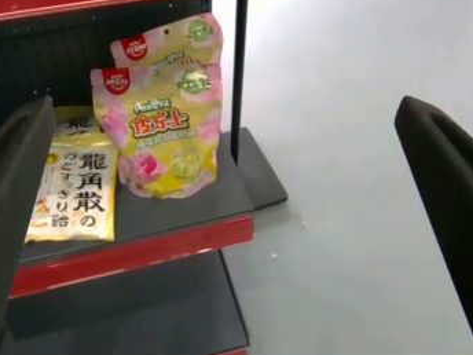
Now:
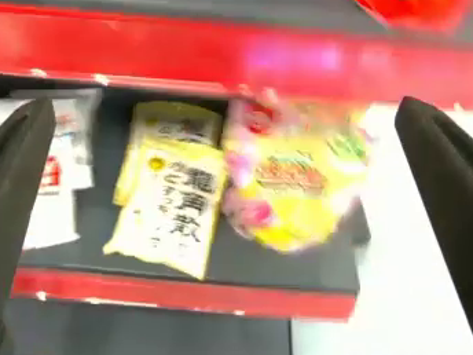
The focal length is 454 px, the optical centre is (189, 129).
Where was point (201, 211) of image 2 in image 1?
[100, 185]
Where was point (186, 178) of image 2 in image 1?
[81, 162]
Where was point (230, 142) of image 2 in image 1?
[100, 109]
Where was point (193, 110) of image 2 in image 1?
[76, 109]
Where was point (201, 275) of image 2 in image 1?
[112, 238]
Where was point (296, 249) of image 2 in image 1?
[189, 191]
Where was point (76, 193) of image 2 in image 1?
out of view
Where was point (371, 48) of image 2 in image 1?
out of view
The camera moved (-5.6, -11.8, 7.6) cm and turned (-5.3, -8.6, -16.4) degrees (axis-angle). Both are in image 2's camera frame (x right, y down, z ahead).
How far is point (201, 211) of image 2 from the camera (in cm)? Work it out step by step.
Match in image 1: (100, 185)
Lens distortion: small
Corrected for the turn = (100, 185) rotated by (5.3, 8.6, 16.4) degrees = (163, 125)
Parallax in y = 125 - 211 = -86 px
Pixels from centre = 125 - 129 = -4 px
Depth = (focal length * move down - pixels from centre * move ahead) / parallax = (454 * (-11.8) - (-4) * 7.6) / (-86) = (-5357.2 - (-30.4)) / (-86) = -5326.8 / (-86) = 61.9 cm
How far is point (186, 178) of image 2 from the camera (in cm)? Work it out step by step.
Match in image 1: (81, 162)
Lens distortion: small
Corrected for the turn = (81, 162) rotated by (5.3, 8.6, 16.4) degrees = (151, 99)
Parallax in y = 99 - 178 = -79 px
Pixels from centre = 99 - 129 = -30 px
Depth = (focal length * move down - pixels from centre * move ahead) / parallax = (454 * (-11.8) - (-30) * 7.6) / (-79) = (-5357.2 - (-228)) / (-79) = -5129.2 / (-79) = 64.9 cm
